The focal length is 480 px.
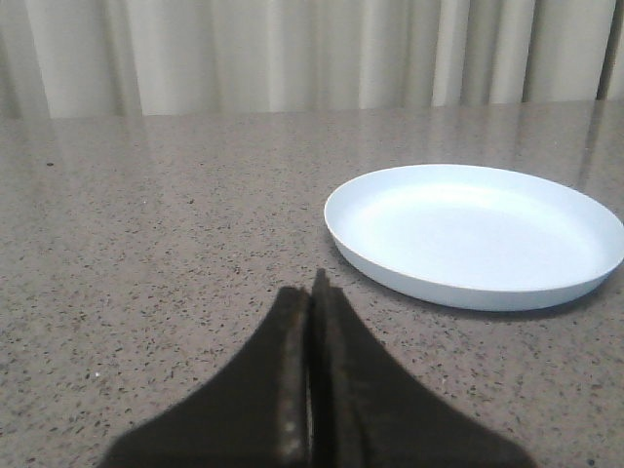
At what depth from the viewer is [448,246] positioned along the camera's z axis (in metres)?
0.318

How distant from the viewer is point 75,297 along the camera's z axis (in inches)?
10.79

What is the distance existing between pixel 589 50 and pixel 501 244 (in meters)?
0.518

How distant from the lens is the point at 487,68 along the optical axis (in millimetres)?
702

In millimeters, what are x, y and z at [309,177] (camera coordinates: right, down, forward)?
(-3, -32, 443)

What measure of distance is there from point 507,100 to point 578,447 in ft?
2.019

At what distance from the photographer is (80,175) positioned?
18.28 inches

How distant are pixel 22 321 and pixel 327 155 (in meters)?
0.322

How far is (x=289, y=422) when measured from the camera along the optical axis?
2.42 inches

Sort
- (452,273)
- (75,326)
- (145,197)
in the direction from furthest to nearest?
1. (145,197)
2. (452,273)
3. (75,326)

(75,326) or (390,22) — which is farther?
(390,22)

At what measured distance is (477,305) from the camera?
0.249 meters

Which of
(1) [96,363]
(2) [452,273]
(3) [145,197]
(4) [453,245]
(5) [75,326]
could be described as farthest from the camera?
(3) [145,197]

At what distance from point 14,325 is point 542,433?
254 millimetres

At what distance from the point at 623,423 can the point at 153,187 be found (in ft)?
1.223

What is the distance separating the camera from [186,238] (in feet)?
1.104

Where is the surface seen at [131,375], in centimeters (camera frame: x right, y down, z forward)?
(-8.2, 7.3, 21.6)

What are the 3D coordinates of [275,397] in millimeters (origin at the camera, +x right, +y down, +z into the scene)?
(-5, 26, 67)

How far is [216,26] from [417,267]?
0.512 metres

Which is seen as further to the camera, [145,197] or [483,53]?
[483,53]

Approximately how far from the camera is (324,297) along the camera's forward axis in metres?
0.105

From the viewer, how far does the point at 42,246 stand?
1.090ft

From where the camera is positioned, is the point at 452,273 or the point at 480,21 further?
the point at 480,21
